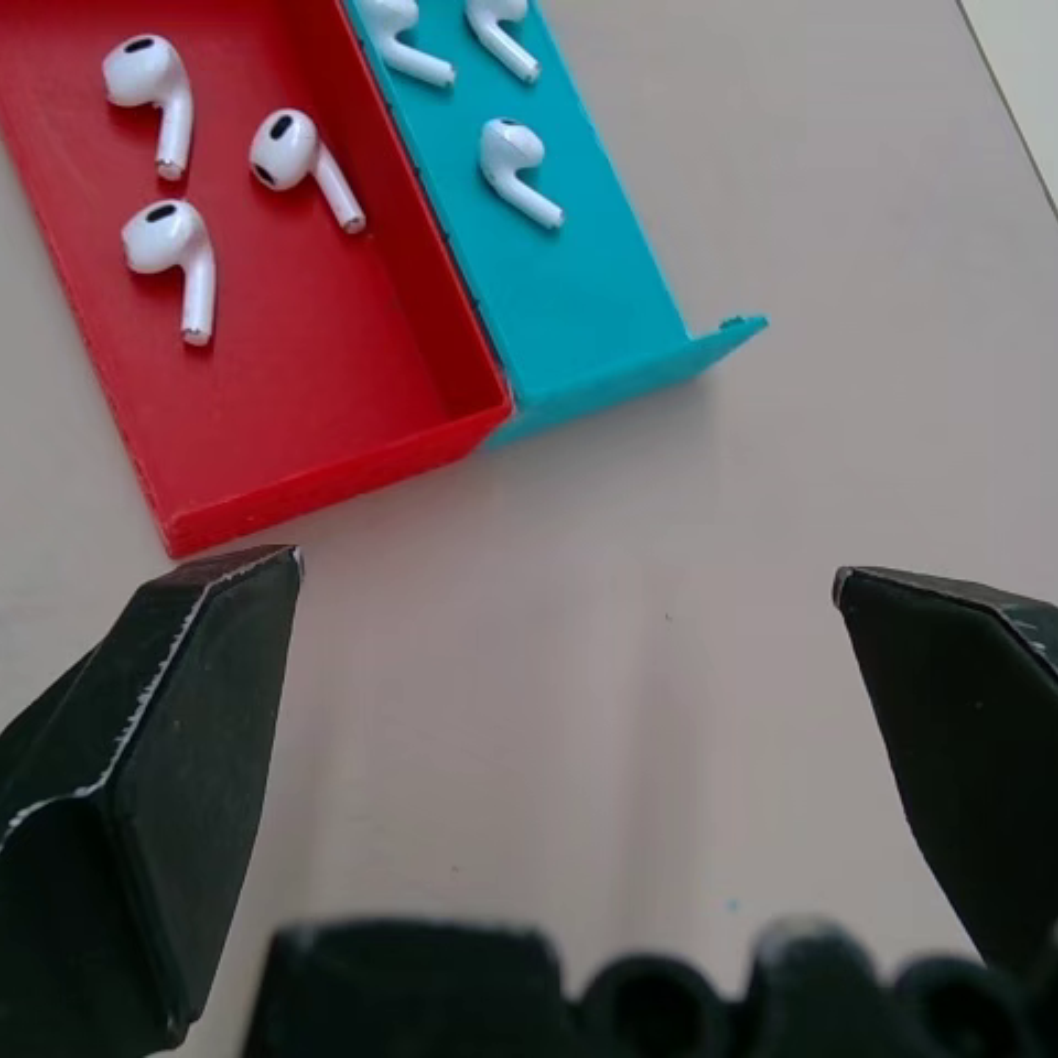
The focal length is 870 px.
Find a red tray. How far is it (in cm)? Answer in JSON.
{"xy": [344, 380], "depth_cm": 20.2}
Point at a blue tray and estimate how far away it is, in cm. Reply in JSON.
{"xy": [580, 314], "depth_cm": 23.0}
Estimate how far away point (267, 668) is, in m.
0.090
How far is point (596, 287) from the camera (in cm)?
23.4
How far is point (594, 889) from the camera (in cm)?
19.5
